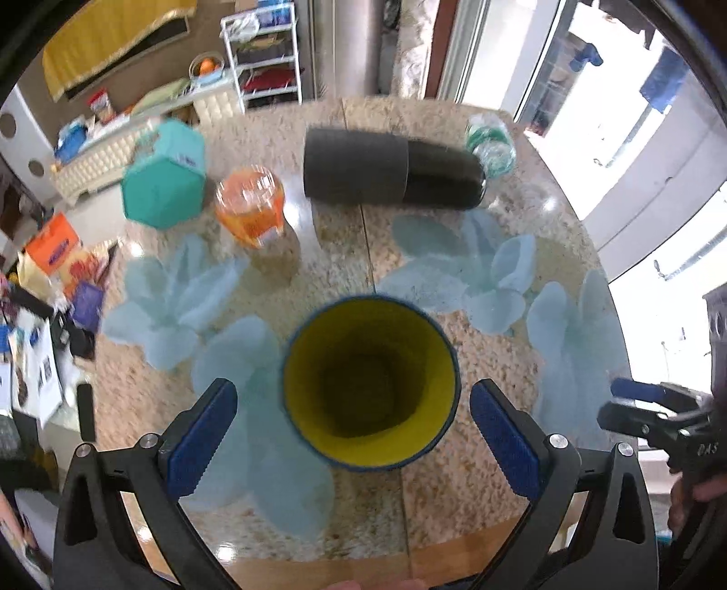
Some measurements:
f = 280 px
Operator: depth of point x=300, y=459
Robot: 7.7in
Operator: Pick the farther one: the orange jar or point x=219, y=272.
Robot: point x=219, y=272
Operator: How far back from the lens is the teal hexagonal box?
Robot: 8.6in
Operator: Locate the black tumbler with one point.
Robot: x=391, y=168
Operator: How far is point x=174, y=431 from the stone table at x=346, y=258?
Robot: 8.5in
